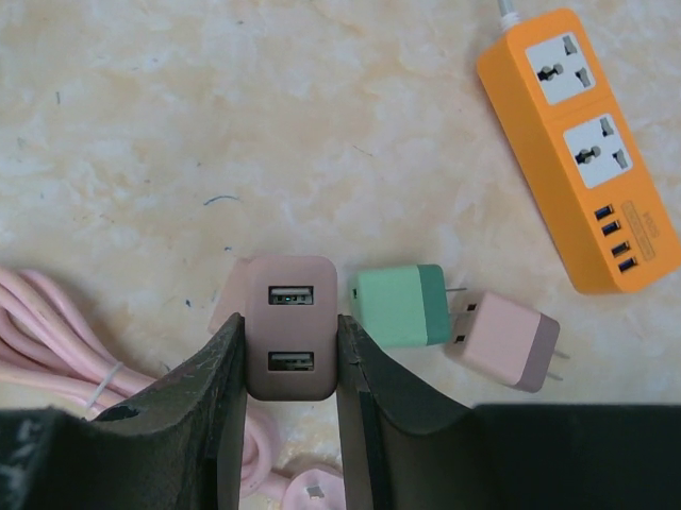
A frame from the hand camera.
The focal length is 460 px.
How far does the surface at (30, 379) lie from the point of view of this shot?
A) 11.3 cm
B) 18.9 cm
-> B
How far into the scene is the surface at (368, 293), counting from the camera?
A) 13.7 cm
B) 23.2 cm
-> B
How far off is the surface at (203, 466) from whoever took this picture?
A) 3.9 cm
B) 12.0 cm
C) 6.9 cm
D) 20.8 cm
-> C
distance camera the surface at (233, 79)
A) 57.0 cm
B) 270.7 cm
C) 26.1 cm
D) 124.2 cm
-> C
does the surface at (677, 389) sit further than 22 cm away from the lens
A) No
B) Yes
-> B
